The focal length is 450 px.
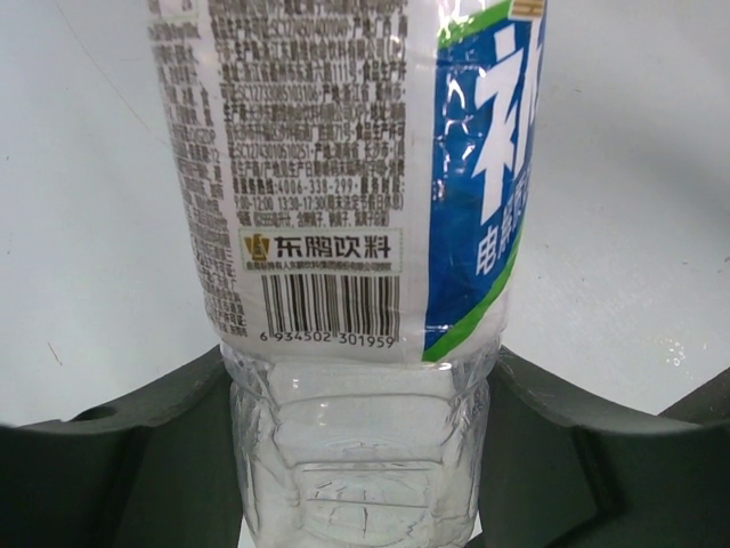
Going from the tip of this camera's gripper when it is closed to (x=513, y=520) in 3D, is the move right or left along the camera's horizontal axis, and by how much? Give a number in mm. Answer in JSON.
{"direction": "right", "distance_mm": 33}

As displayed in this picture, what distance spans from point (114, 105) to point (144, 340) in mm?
219

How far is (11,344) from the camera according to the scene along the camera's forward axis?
415 millimetres

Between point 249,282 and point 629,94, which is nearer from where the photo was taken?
point 249,282

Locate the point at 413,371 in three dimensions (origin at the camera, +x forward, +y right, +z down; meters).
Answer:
(0.093, 0.009, 0.020)

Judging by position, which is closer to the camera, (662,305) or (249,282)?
(249,282)

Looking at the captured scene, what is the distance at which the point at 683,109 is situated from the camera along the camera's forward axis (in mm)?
312

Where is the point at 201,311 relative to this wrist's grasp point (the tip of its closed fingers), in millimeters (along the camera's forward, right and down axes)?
(228, -141, 11)

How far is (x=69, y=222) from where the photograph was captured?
0.411m

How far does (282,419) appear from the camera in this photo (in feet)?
0.325

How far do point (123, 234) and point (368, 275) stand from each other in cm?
38.9

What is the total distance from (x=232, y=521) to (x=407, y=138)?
98mm

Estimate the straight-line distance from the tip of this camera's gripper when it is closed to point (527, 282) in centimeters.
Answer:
21.2

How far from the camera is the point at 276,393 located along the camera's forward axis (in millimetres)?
97

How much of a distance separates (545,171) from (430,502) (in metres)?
0.283

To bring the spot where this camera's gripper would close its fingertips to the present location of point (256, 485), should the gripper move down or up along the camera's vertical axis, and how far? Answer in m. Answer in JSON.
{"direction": "down", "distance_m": 0.033}

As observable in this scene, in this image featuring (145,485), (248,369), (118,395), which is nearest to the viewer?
(145,485)

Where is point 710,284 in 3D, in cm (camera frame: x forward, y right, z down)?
(30.2, 23.4, 0.5)

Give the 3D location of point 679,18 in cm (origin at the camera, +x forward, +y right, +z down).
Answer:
(31.6, 22.2, -18.5)

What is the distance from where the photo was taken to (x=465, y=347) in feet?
0.294

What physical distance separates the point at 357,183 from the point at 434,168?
1.3cm

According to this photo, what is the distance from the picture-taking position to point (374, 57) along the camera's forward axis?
0.065 metres

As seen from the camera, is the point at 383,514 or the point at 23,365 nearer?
the point at 383,514

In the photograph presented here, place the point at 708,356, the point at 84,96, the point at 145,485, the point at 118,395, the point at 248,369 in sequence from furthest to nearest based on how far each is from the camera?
the point at 84,96, the point at 118,395, the point at 708,356, the point at 248,369, the point at 145,485

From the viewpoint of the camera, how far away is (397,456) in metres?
0.101

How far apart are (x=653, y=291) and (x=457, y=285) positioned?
292 mm

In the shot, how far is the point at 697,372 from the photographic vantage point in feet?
0.986
